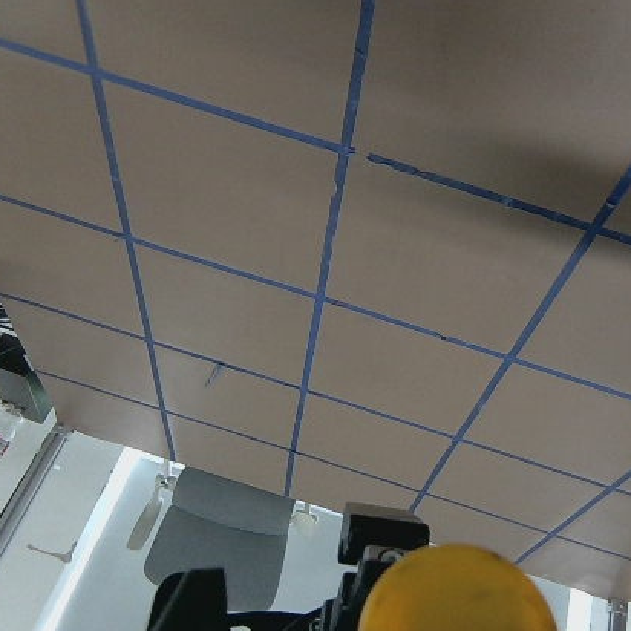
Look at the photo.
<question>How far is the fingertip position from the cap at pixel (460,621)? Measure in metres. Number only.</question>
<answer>0.010</answer>
